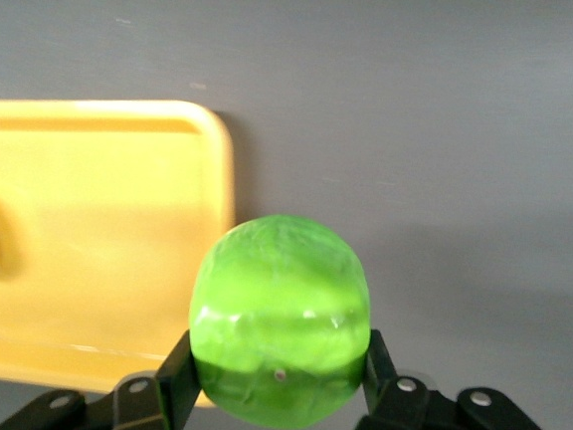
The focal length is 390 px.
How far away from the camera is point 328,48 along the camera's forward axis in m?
0.29

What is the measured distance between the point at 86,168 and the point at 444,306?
0.34m

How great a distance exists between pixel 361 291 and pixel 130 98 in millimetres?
275

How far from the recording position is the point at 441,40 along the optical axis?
0.27 metres

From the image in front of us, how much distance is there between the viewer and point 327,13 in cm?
28.2

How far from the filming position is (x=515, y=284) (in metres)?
0.29

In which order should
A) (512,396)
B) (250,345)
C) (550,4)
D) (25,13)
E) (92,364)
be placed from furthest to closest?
(92,364), (25,13), (512,396), (550,4), (250,345)

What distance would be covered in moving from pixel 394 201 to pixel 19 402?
1.497ft

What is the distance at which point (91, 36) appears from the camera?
0.33m

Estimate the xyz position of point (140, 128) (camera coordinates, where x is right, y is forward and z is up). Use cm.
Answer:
(-12.4, 33.2, 7.3)

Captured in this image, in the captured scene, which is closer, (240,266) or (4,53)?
(240,266)

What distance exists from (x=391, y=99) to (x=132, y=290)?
0.944 ft

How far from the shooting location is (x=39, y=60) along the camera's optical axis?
13.44 inches

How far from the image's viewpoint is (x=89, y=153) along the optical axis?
13.88 inches

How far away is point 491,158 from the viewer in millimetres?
279

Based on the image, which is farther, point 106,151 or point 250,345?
point 106,151

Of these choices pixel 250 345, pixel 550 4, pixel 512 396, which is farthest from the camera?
pixel 512 396

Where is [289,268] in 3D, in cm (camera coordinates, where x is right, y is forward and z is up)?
(0.1, 13.9, -1.9)

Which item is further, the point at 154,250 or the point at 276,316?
the point at 154,250

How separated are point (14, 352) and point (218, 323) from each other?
391 millimetres

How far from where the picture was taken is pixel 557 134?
0.27 metres

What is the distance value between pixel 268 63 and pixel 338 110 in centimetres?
6.6

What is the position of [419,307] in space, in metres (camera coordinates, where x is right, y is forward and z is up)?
(0.110, 0.312, -0.076)
